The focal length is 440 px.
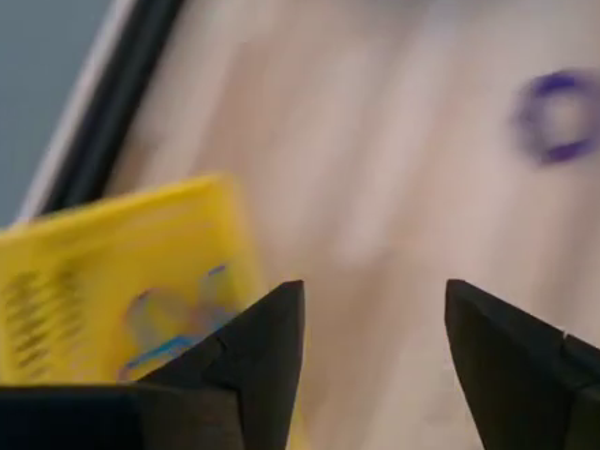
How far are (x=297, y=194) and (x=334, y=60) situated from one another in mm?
81

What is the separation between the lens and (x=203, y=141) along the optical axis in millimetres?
255

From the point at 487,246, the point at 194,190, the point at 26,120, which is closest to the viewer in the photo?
the point at 194,190

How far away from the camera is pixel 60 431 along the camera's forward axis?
0.037m

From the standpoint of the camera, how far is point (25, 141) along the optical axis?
1095 mm

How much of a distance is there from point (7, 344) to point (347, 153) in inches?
7.20

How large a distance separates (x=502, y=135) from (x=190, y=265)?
0.615ft

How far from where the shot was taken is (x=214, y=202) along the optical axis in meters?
0.207

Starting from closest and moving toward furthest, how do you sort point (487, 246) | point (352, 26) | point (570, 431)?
point (570, 431), point (487, 246), point (352, 26)

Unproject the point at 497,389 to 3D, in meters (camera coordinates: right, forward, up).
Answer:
(0.035, 0.076, -0.030)

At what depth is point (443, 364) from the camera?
22.8 centimetres

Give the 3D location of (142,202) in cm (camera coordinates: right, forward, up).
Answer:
(-6.6, 19.3, 1.0)

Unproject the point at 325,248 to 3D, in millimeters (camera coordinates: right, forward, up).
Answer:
(14, 241, -13)

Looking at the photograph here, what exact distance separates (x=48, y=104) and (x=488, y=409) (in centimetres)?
124.4

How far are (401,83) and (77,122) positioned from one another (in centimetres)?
17.7

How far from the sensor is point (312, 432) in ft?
0.755

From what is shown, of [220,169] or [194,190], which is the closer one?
[194,190]

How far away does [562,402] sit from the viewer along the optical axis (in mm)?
57

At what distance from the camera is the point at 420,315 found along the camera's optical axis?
0.763 ft

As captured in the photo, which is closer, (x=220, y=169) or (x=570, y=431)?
(x=570, y=431)

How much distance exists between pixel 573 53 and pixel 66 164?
0.944ft

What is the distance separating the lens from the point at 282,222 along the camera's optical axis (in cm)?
24.5

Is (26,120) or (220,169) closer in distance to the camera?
(220,169)
